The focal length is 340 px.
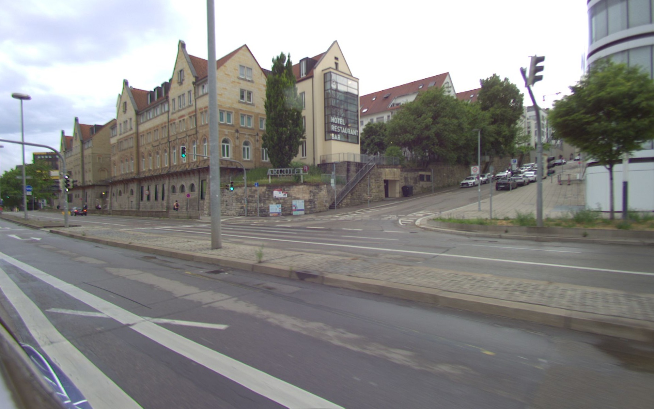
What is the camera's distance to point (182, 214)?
116ft

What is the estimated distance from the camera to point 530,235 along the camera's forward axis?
14.3 m

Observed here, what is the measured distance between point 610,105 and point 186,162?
4186 centimetres

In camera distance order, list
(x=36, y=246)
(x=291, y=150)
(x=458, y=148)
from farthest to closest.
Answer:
(x=458, y=148) > (x=291, y=150) > (x=36, y=246)

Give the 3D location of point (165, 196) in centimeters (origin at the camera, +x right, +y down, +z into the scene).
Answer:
(-2162, -95, 4691)

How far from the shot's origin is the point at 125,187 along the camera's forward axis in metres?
57.4

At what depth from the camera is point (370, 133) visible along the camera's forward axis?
59.2m

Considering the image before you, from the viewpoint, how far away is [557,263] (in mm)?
8478

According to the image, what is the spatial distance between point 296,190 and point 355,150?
1516cm

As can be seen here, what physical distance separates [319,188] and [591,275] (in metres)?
27.4

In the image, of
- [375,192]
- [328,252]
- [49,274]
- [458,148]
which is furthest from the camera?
[458,148]

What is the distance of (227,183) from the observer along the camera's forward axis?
38.6m

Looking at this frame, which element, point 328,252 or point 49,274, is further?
point 328,252

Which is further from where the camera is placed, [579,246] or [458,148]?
[458,148]

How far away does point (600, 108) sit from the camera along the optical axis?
42.8 feet

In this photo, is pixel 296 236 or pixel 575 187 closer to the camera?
pixel 296 236

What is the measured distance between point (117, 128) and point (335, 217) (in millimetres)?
53816

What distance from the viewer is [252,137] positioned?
140 ft

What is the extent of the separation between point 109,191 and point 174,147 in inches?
1680

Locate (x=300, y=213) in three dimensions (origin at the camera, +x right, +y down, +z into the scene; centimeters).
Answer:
(-203, 91, 3222)

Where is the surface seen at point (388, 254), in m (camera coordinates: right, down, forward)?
(1.94, 1.45, 9.90)

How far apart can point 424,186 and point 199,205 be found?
30.8 metres

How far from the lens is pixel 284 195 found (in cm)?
3248
